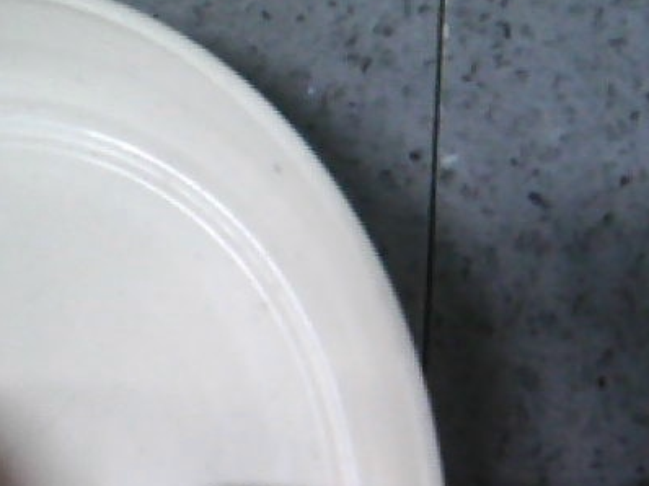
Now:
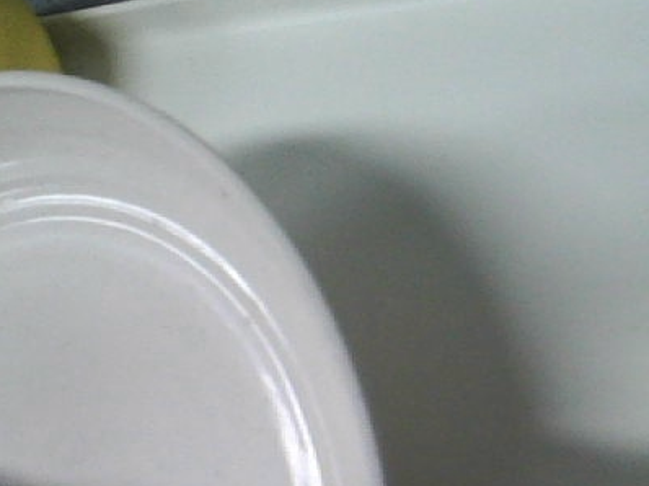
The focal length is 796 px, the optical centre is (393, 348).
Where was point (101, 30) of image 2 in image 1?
out of view
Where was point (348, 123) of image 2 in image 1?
out of view
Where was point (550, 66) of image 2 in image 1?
out of view
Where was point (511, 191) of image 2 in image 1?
out of view
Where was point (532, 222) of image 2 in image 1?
out of view
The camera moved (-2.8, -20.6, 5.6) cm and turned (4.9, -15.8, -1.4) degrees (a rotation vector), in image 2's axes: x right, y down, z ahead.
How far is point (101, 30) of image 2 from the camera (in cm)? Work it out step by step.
In image 1: out of view, so can't triangulate
Depth ≈ 26.9 cm
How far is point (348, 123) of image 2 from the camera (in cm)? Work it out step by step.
In image 1: out of view, so can't triangulate
Depth ≈ 21.1 cm
